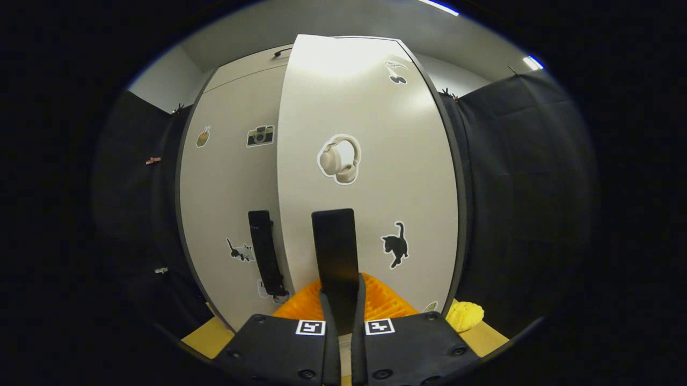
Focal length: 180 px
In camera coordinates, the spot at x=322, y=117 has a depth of 15.3 cm.
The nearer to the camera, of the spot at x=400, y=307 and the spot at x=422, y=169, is the spot at x=400, y=307.
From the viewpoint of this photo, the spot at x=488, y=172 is 63.7 cm away.
